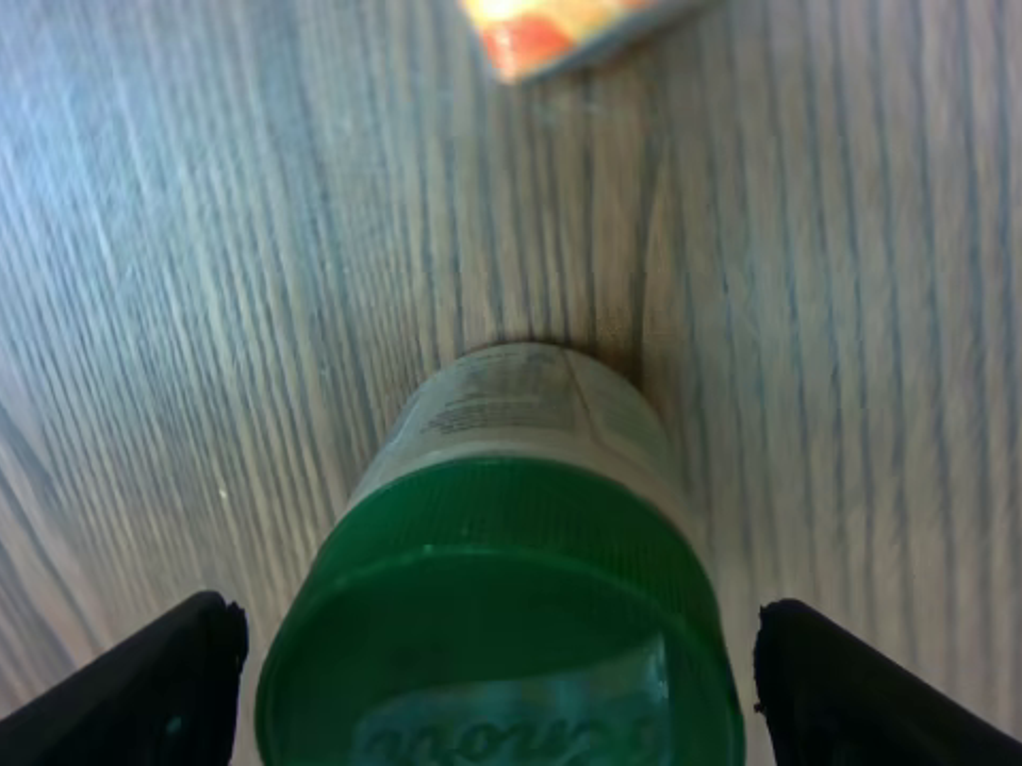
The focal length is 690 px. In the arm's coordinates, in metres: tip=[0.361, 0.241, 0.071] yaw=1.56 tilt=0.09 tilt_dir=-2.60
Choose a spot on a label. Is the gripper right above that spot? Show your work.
Label: at (586, 715)
Going straight down, the gripper lands at: (514, 633)
Offset right in the image ≈ 0.010 m
Offset up in the image ≈ -0.003 m
Image right, in the arm's axes = (cos(yaw), sin(yaw)) = (cos(1.56), sin(1.56)) = (0.011, 1.000)
Image up, in the arm's axes = (-sin(yaw), cos(yaw)) = (-1.000, 0.011)
Move = offset right * image right + offset up * image up = 0.010 * (0.011, 1.000) + (-0.003) * (-1.000, 0.011) = (0.003, 0.010) m
Target = tip + move = (0.361, 0.241) + (0.003, 0.010) = (0.364, 0.251) m
Length of the move = sqrt(0.003^2 + 0.010^2) = 0.010 m
Lined up (within 0.02 m)? 0.010 < 0.02, so yes
